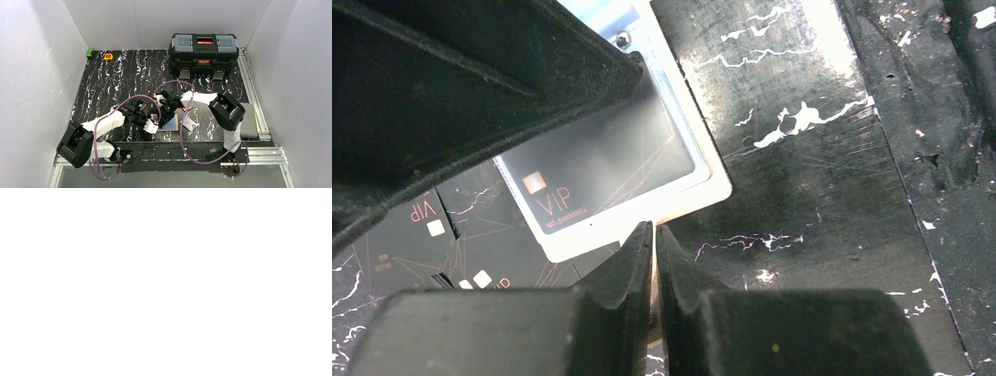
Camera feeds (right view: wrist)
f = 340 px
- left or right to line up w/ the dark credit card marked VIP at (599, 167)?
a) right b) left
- b
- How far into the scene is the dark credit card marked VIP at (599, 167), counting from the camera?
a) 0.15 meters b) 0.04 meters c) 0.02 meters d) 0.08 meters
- a
